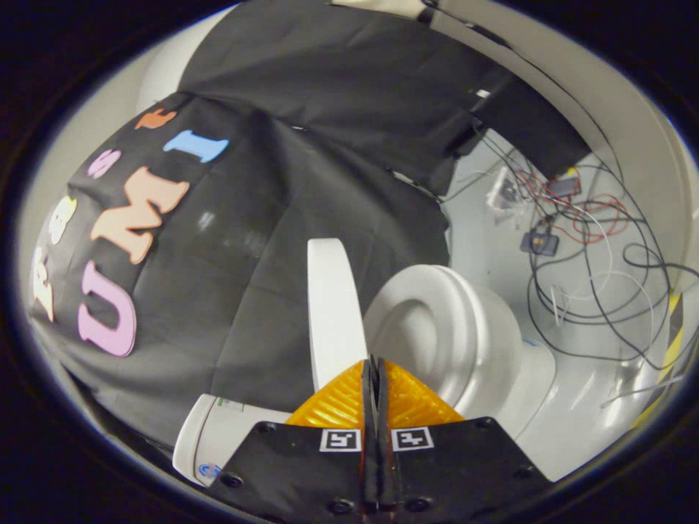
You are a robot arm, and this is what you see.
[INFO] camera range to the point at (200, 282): 0.618m.
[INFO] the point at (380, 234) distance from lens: 0.905m.
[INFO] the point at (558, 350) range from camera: 0.320m.
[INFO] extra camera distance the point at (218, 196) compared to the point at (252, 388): 0.158m.
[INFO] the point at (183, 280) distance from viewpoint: 0.594m.
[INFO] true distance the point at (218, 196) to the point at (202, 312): 0.446m.
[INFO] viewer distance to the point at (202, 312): 0.591m.
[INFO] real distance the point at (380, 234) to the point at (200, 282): 0.663m.
